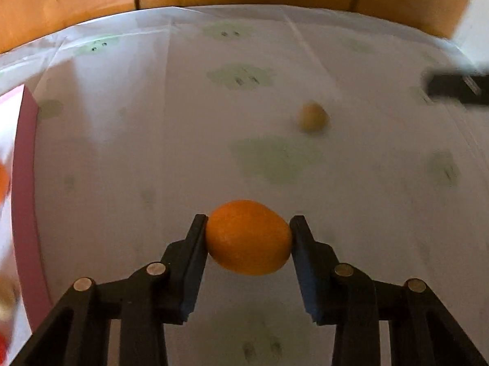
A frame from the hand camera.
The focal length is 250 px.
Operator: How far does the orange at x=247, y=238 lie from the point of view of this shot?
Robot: 9.3 cm
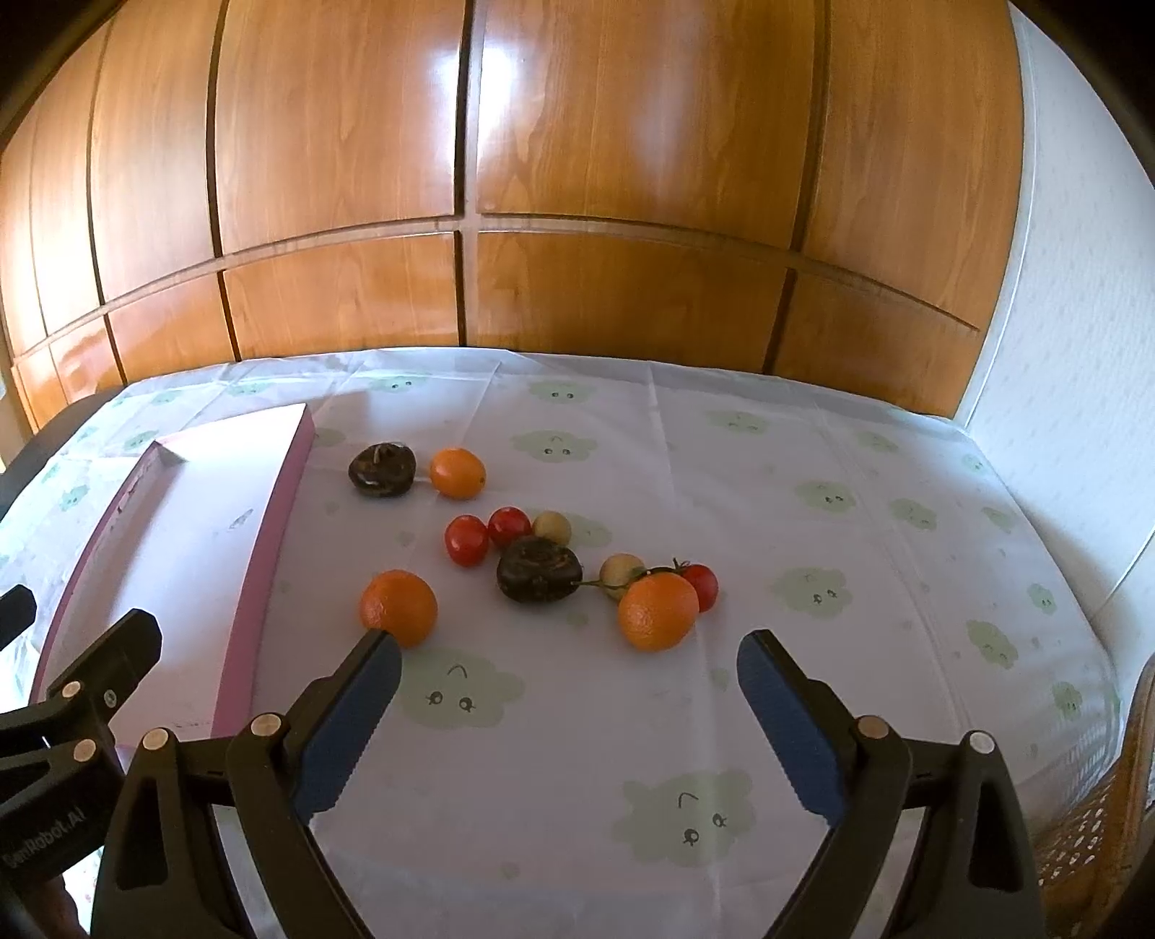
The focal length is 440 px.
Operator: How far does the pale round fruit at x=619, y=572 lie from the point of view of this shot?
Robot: 23.8 cm
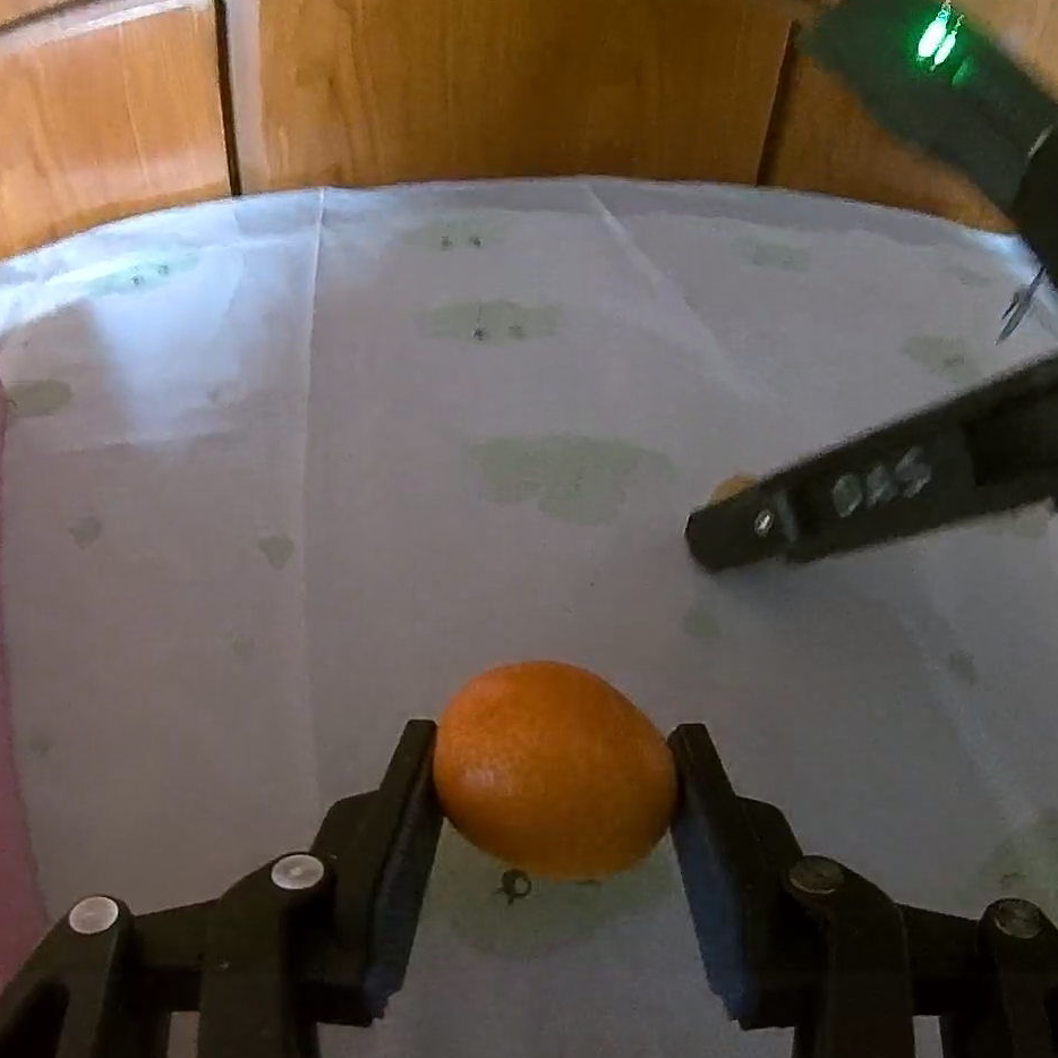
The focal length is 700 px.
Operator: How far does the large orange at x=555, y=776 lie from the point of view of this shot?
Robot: 9.4 cm
